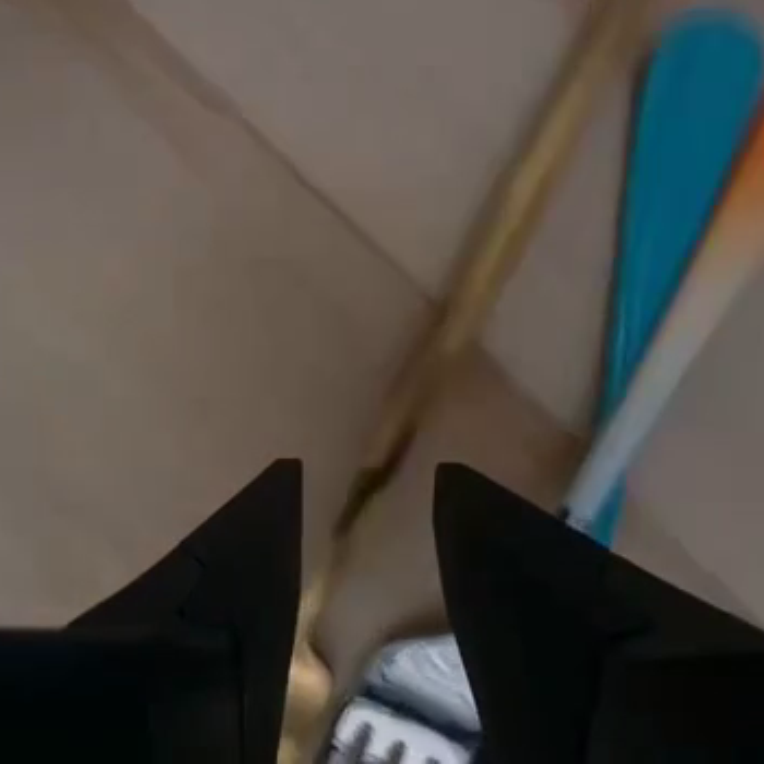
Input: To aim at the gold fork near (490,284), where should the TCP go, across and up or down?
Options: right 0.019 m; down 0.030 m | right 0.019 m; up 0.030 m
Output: right 0.019 m; up 0.030 m
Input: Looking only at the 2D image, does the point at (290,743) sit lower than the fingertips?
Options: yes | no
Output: yes
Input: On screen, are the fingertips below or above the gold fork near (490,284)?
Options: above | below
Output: below
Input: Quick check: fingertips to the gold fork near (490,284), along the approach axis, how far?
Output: 0.019 m
